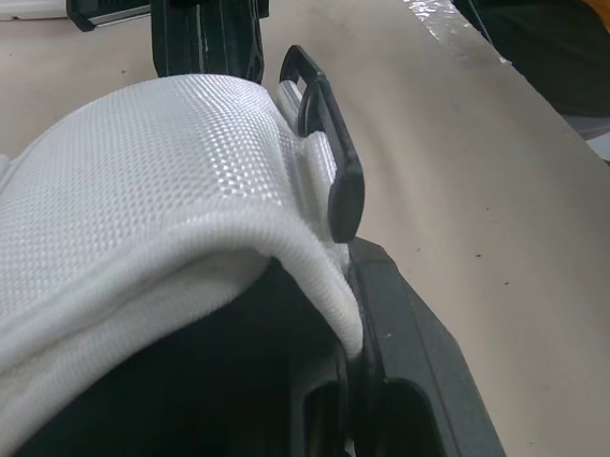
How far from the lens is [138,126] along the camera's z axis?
0.068m

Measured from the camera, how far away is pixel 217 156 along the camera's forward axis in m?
0.059

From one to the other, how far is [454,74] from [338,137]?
0.166 meters

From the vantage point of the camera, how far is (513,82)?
203 mm

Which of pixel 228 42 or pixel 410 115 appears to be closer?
pixel 228 42

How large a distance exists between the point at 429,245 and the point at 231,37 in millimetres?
91

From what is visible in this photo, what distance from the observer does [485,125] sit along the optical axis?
0.600ft

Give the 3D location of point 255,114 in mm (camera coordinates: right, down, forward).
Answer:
(-8, -19, 71)

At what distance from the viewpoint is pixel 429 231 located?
14.7 cm

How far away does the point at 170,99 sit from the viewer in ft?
0.242

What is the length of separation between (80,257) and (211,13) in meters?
0.100

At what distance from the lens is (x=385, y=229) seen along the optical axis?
14.8 centimetres

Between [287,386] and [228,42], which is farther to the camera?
[228,42]

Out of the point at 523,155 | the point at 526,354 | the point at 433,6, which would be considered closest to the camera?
the point at 526,354

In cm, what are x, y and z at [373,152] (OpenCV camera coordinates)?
(2.8, -3.1, 17.5)

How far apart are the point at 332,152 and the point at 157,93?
0.114 ft

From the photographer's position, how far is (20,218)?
0.061 meters

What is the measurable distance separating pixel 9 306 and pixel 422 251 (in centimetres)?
11.8

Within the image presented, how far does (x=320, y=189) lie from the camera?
68 millimetres

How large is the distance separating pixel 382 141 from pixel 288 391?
0.141m

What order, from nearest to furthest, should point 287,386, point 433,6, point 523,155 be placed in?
point 287,386, point 523,155, point 433,6

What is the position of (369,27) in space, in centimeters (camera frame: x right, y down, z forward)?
(3.7, -11.5, 24.3)

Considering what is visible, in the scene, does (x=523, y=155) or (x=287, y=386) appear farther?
(x=523, y=155)
